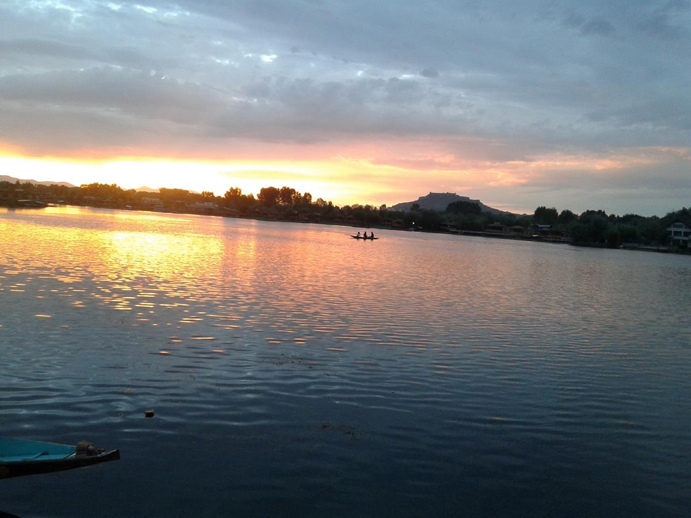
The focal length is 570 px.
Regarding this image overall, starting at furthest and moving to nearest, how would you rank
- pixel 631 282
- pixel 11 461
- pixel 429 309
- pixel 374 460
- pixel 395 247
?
1. pixel 395 247
2. pixel 631 282
3. pixel 429 309
4. pixel 374 460
5. pixel 11 461

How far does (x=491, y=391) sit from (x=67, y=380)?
8761 mm

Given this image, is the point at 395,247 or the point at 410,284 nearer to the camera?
the point at 410,284

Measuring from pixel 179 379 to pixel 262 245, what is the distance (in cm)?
4931

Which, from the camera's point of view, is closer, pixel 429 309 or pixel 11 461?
pixel 11 461

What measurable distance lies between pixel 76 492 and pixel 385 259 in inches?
1764

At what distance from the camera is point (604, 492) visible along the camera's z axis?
27.6ft

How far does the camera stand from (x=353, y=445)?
9219 mm

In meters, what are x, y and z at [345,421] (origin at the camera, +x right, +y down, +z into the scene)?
(-0.01, 2.90, 10.26)

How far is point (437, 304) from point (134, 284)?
43.1ft

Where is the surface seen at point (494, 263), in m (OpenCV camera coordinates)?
(14.93, 0.49, 57.31)

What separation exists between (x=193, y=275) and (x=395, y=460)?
22.3 metres

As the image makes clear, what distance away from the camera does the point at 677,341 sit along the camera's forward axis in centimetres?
2064

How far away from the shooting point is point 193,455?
8.50 metres

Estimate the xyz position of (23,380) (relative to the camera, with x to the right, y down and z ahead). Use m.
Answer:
(-6.17, 2.32, 11.00)

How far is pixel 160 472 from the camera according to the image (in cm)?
800

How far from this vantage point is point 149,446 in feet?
28.6

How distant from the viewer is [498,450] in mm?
9461

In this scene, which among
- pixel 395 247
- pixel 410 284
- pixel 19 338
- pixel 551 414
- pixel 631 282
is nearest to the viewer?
pixel 551 414

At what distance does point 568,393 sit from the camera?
511 inches

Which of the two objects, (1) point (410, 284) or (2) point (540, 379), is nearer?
(2) point (540, 379)

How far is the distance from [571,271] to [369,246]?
28633 mm

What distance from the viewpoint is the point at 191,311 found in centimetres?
1916
